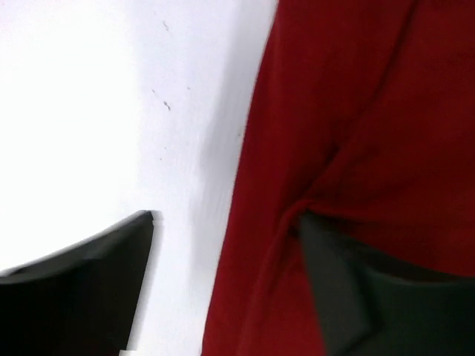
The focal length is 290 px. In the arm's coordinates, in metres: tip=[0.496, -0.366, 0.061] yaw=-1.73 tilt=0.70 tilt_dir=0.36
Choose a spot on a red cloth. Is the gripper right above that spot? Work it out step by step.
Red cloth: pixel (356, 126)
Going straight down, the gripper lands at: (244, 199)
Offset right in the picture ≈ 0.057 m
Offset up in the picture ≈ 0.045 m
Picture right, in the arm's axes = (cos(yaw), sin(yaw)) = (cos(-1.73), sin(-1.73)) = (-0.159, -0.987)
Picture up, in the arm's axes = (-sin(yaw), cos(yaw)) = (0.987, -0.159)
Move = offset right · picture right + offset up · picture up = 0.057 · (-0.159, -0.987) + 0.045 · (0.987, -0.159) = (0.035, -0.063) m
New position = tip + move = (0.496, -0.366) + (0.035, -0.063) = (0.531, -0.429) m
Length of the move = √(0.035² + (-0.063)²) = 0.072 m
Lined up (within 0.02 m)? 0.072 ≥ 0.02, so no
